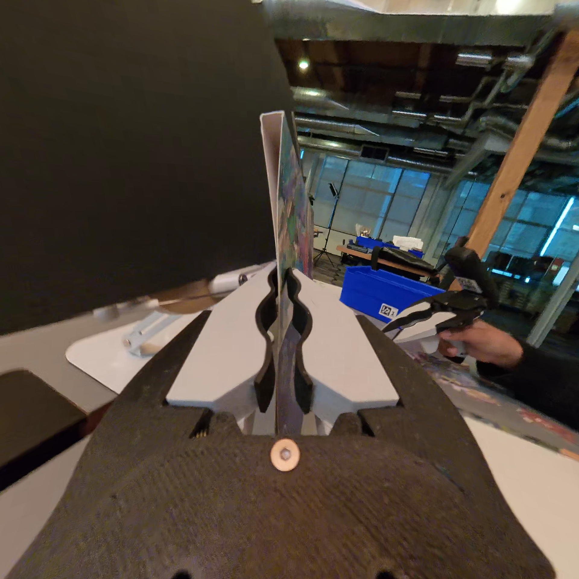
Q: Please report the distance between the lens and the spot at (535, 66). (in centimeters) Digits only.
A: 253.8
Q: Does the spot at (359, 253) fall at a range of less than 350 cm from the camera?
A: Yes.
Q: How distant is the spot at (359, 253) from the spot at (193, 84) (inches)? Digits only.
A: 70.0
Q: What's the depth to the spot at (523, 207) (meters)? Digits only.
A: 4.977
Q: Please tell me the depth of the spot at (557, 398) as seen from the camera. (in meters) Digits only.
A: 0.364
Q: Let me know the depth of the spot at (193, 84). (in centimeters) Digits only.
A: 16.8
